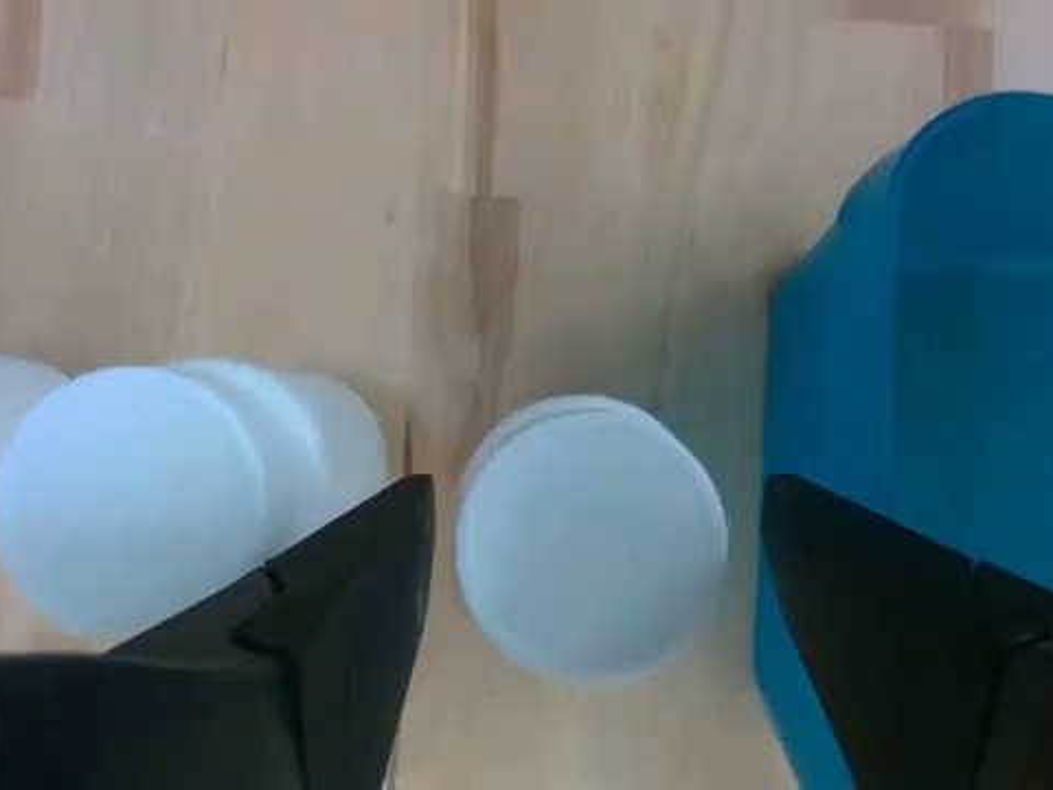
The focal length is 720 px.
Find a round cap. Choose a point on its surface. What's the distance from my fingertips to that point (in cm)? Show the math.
Where the fingertips would meet: pixel (619, 510), depth ≈ 10.9 cm
Round cap: pixel (130, 483), depth ≈ 9.1 cm
Forward = object depth - fingertip depth = 9.1 - 10.9 = -1.8 cm
Right of the fingertips ≈ -6.5 cm
Down from the fingertips ≈ -0.6 cm
Distance = √(forward² + right² + down²) = √((-1.8)² + (-6.5)² + (-0.6)²) = 6.8 cm
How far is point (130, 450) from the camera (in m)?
0.092
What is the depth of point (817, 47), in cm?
16.9
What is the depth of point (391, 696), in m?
0.085
